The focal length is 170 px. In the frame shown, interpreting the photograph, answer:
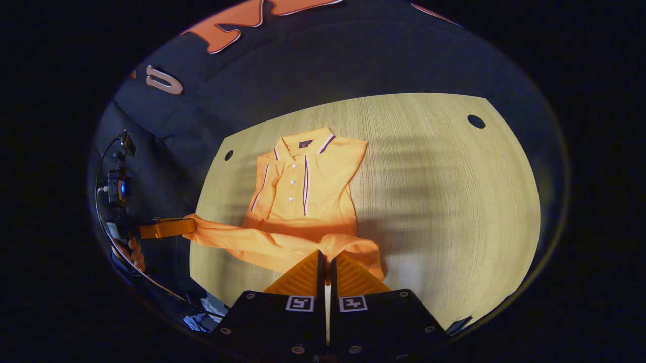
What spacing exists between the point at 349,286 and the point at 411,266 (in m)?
0.188

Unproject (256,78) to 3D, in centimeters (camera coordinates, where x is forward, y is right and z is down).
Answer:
(34.2, -19.4, -35.2)

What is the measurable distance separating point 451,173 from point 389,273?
0.237 m

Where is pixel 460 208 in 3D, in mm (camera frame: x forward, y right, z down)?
(210, 240, 46)

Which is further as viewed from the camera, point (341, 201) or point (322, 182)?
point (322, 182)

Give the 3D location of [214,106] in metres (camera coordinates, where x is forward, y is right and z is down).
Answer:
(0.443, -0.416, -0.342)

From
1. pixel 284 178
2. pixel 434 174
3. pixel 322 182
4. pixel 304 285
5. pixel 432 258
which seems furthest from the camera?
pixel 284 178

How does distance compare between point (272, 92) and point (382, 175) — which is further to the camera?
point (272, 92)

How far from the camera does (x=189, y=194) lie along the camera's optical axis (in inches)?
30.36

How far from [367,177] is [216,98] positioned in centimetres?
57.8

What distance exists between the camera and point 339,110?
1.453 ft

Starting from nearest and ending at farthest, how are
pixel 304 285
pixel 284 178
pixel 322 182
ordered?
1. pixel 304 285
2. pixel 322 182
3. pixel 284 178

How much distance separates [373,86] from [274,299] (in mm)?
533

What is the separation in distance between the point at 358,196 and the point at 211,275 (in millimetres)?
520

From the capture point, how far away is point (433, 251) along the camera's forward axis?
0.202m

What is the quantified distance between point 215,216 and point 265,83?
1.642 feet

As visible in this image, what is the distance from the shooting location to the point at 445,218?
0.710 ft

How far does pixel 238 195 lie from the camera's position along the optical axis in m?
0.437

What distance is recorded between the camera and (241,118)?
55.0cm

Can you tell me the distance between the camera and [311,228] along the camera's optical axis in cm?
29.2

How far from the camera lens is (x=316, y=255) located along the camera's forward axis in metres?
0.134

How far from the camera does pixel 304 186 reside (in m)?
0.355
